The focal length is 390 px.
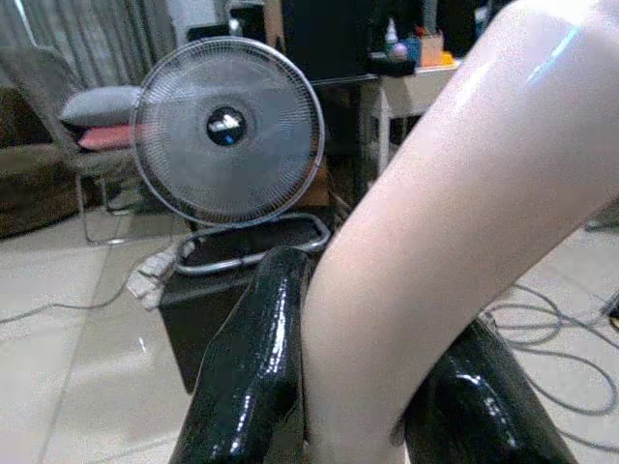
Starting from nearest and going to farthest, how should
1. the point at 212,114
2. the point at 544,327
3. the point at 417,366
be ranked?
the point at 417,366 < the point at 212,114 < the point at 544,327

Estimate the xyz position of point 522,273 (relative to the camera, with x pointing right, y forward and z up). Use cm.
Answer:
(3.5, 6.3, -0.7)

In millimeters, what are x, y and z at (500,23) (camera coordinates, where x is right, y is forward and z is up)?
(31, 64, 34)

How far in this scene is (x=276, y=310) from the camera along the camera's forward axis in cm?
6.3

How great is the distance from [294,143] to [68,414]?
842 millimetres

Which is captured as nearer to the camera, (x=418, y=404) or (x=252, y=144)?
(x=418, y=404)

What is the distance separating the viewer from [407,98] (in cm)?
115.2

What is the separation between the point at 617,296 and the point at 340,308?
4.571 feet

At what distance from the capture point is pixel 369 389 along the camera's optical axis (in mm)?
61

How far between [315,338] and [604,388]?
1.127 metres

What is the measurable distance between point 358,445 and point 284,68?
3.069 ft

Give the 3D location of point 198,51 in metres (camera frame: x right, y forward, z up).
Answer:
(-0.247, 0.865, 0.392)

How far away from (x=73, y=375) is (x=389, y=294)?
4.013 ft

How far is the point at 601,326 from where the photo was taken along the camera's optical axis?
1.050 metres

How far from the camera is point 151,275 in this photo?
52.37 inches

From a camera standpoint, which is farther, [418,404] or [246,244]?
[246,244]

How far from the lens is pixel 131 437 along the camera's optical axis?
0.874 m

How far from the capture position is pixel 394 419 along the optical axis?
0.214ft

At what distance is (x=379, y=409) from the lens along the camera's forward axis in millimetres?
63

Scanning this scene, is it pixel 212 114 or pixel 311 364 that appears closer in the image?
pixel 311 364

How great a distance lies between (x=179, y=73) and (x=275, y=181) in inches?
12.60

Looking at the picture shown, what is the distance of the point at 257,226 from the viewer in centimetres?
106.2

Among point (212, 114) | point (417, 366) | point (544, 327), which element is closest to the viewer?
point (417, 366)
